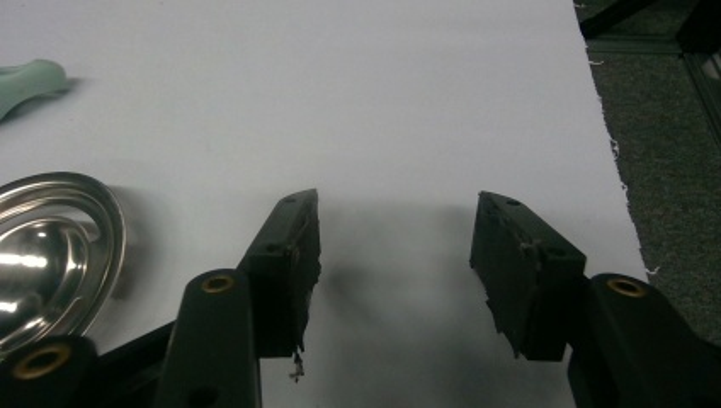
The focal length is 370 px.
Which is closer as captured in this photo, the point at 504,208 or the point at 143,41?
the point at 504,208

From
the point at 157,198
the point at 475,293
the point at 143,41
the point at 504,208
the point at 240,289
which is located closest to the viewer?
the point at 240,289

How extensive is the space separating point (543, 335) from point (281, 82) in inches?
5.54

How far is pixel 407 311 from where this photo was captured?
109 mm

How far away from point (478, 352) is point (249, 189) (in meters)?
0.093

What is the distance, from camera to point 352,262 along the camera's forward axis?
0.118 metres

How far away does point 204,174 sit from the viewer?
5.52 inches

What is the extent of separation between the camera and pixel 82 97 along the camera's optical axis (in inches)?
6.69

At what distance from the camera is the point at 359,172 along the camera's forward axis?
135 mm

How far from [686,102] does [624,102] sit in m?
0.151

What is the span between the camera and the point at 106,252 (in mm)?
110

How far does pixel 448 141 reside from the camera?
139mm

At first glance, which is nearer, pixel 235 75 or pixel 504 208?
pixel 504 208

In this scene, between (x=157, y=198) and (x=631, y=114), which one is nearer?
(x=157, y=198)

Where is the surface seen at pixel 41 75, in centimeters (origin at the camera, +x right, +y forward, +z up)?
(-14.3, 16.5, 5.8)

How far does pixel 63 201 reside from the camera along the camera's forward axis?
0.399 ft

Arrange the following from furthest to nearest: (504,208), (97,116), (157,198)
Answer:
(97,116) > (157,198) > (504,208)

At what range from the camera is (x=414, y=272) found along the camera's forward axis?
11.5cm

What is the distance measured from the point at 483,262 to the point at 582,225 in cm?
4.7

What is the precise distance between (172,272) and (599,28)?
1371mm

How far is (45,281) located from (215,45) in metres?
0.129

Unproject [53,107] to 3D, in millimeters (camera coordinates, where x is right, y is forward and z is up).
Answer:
(-140, 167, 44)

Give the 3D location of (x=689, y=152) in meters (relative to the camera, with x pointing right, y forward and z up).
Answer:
(0.802, 0.889, 0.128)
